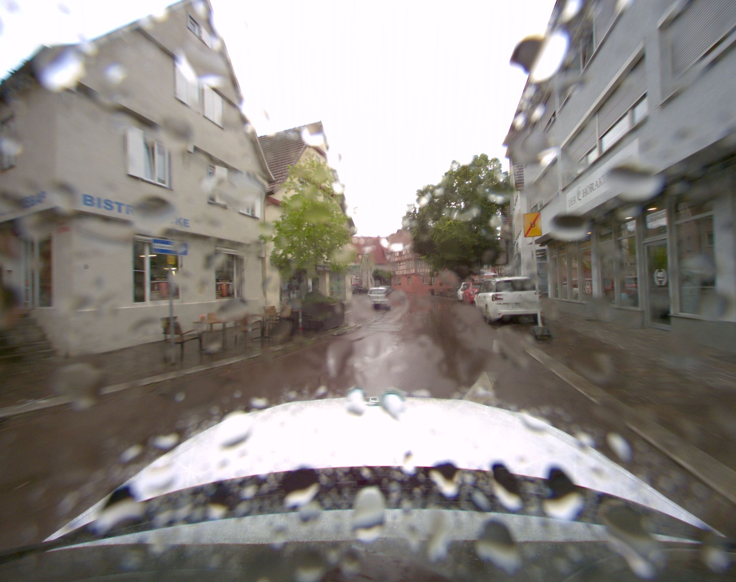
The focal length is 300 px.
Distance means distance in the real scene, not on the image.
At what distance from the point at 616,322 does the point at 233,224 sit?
1358cm

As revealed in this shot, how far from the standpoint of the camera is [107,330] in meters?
7.91

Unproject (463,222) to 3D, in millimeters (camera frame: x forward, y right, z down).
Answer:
(25573, 8239, -5791)

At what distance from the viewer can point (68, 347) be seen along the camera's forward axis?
7263mm

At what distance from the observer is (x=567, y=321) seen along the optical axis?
9.64 meters

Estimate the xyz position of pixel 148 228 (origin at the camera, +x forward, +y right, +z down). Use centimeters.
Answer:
(899, -648, -184)

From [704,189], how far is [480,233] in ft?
64.8

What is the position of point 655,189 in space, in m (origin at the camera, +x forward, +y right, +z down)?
(6.58, 6.44, -2.26)

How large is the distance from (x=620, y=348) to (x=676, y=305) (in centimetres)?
214

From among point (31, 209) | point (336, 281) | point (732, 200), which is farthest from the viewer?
point (336, 281)

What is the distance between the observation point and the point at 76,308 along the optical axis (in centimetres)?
733

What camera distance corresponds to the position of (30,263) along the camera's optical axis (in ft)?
28.8

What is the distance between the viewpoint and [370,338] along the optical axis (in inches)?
344

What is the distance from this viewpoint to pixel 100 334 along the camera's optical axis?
305 inches

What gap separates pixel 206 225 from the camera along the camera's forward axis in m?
10.7

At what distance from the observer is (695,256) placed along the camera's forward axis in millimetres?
6803

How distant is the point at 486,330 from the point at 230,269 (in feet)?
33.7

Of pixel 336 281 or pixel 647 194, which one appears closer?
pixel 647 194

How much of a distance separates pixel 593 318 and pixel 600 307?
43 centimetres

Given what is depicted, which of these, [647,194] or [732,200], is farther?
[647,194]

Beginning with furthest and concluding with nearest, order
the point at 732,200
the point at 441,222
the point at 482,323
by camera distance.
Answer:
the point at 441,222, the point at 482,323, the point at 732,200

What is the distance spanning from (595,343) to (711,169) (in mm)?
3661

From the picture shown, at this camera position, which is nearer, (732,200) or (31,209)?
(732,200)
